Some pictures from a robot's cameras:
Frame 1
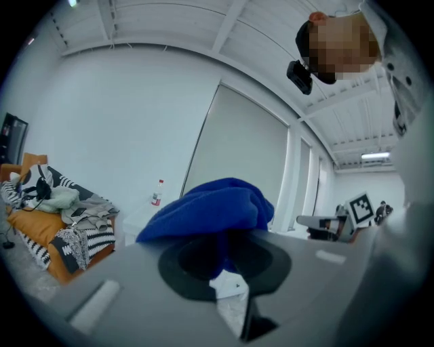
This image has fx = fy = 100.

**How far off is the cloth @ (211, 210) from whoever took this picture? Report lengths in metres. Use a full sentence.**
Relative to the camera, the cloth @ (211, 210) sits at a depth of 0.07 metres.

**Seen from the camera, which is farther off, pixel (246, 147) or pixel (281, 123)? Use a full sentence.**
Of the two, pixel (246, 147) and pixel (281, 123), the farther is pixel (281, 123).

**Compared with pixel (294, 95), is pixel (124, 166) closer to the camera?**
Yes.

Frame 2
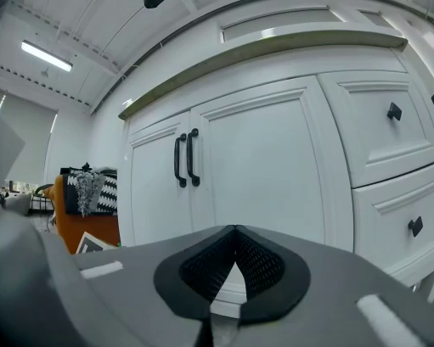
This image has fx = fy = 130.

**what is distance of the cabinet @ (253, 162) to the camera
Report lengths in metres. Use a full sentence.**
As far as I can tell, the cabinet @ (253, 162) is 0.21 metres from the camera.

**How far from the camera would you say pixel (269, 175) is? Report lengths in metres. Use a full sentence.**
The camera is separated from pixel (269, 175) by 0.20 metres.

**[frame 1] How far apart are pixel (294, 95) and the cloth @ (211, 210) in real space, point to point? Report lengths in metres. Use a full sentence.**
distance from pixel (294, 95) to the cloth @ (211, 210) is roughly 2.30 metres

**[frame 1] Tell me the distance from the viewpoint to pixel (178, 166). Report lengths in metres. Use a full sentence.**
From the lens, pixel (178, 166) is about 0.89 metres away.

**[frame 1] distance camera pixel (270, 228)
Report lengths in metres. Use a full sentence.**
Seen from the camera, pixel (270, 228) lies at a depth of 1.51 metres.

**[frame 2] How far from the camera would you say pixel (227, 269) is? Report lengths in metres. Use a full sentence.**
Pixel (227, 269) is at a depth of 0.10 metres.

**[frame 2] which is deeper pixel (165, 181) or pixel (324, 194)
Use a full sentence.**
Comparing pixel (165, 181) with pixel (324, 194), the object at greater depth is pixel (165, 181).

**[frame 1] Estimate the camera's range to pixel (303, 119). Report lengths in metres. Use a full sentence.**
The z-distance from the camera to pixel (303, 119) is 1.52 metres.

